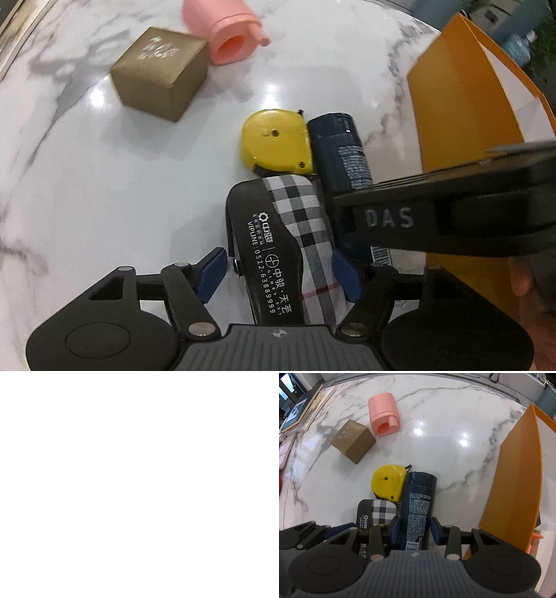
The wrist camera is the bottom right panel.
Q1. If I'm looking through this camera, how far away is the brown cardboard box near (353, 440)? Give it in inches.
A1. 7.1 in.

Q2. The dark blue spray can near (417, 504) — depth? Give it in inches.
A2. 5.4 in.

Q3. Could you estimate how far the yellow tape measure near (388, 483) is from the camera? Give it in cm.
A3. 18.0 cm.

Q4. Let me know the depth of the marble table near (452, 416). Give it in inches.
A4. 8.9 in.

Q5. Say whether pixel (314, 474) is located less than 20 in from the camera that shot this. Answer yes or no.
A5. Yes.

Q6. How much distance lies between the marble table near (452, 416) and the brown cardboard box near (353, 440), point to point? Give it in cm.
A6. 19.2 cm.

